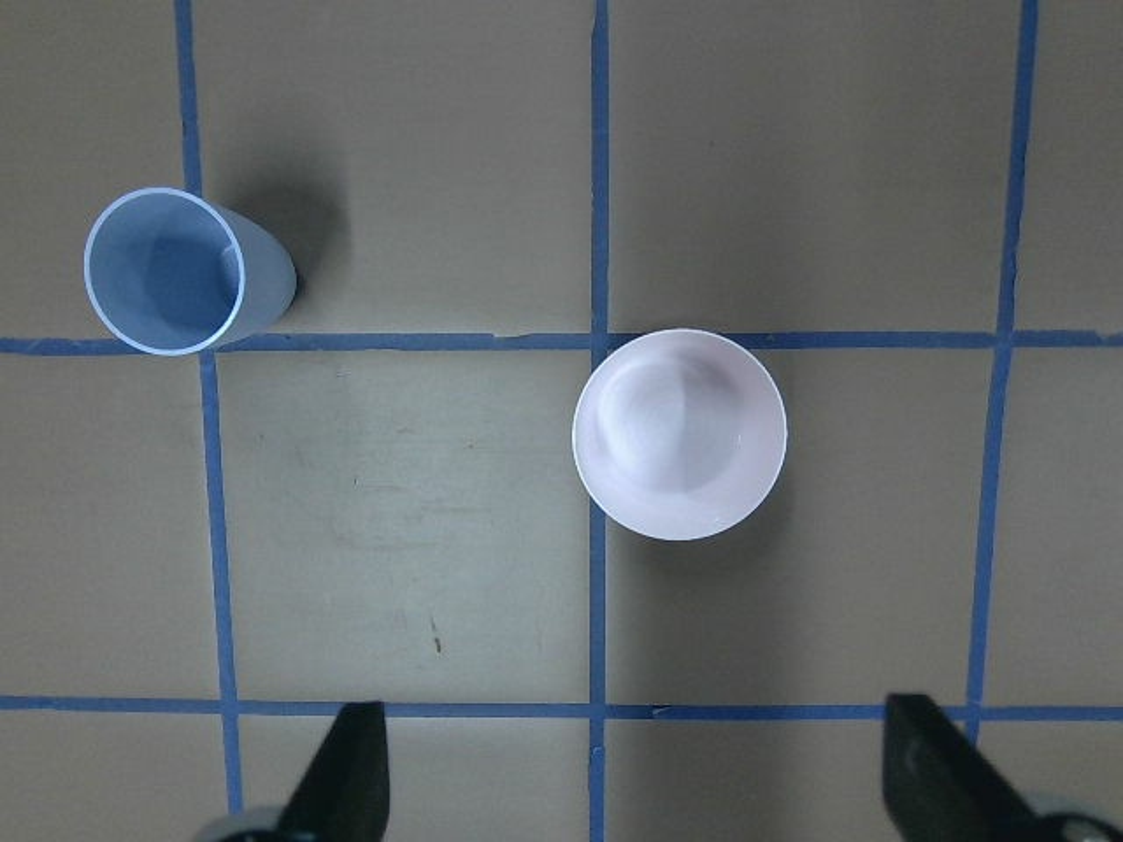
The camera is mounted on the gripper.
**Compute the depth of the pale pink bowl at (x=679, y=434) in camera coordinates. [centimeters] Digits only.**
49

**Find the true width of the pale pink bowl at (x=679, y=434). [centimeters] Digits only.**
12

